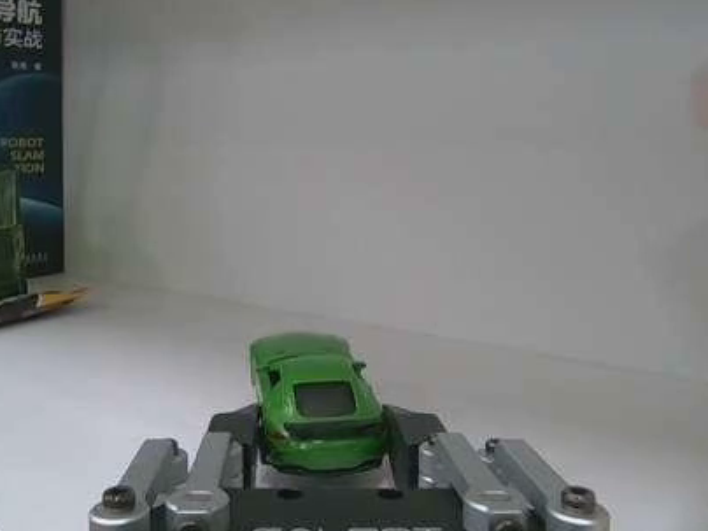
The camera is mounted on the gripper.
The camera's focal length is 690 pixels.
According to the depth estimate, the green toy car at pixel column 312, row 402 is 21.5 cm from the camera.
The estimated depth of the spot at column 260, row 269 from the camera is 41.5 cm.
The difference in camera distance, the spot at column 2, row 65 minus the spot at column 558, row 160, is 12.9 cm.
